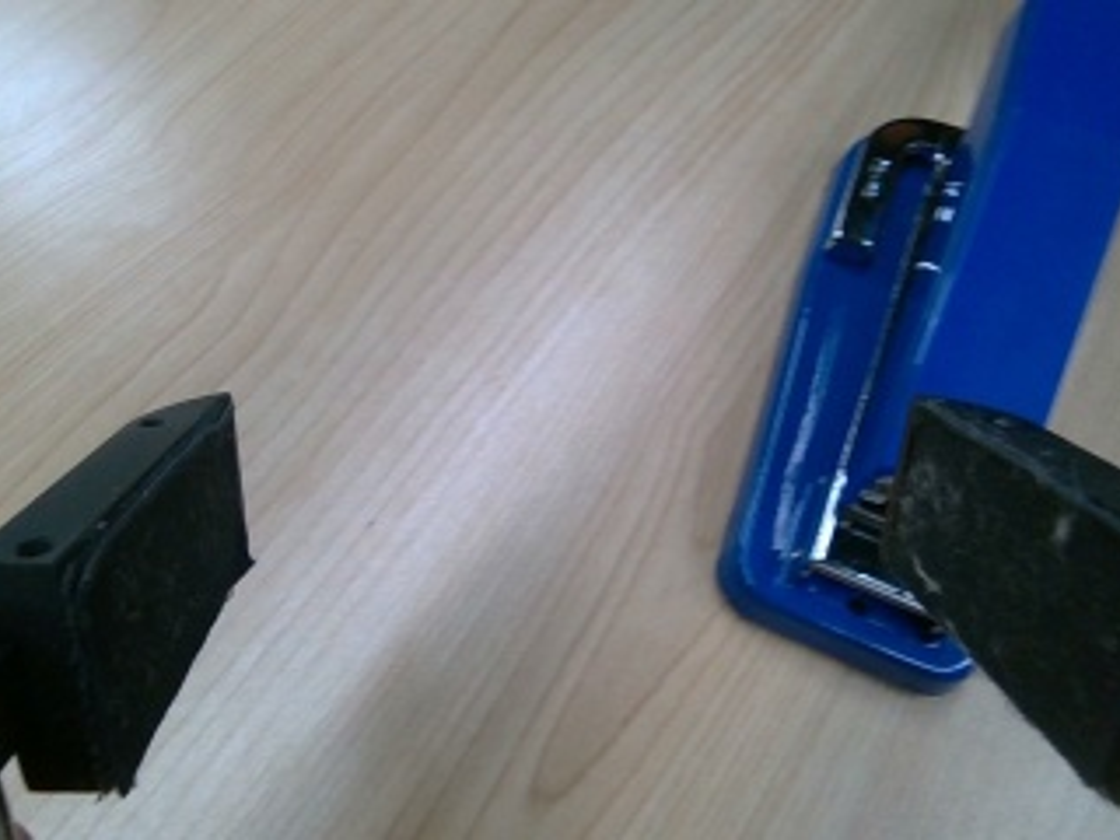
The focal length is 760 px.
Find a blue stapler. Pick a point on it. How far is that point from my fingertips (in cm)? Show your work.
Where the fingertips would meet: pixel (554, 434), depth ≈ 11.2 cm
Blue stapler: pixel (967, 218), depth ≈ 14.5 cm
Forward = object depth − fingertip depth = 14.5 − 11.2 = 3.3 cm
Right of the fingertips ≈ 8.2 cm
Down from the fingertips ≈ -4.1 cm
Total distance = √(forward² + right² + down²) = √(3.3² + 8.2² + (-4.1)²) = 9.7 cm
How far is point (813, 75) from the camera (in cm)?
21.8
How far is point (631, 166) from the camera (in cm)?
20.3
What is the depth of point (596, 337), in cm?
18.0
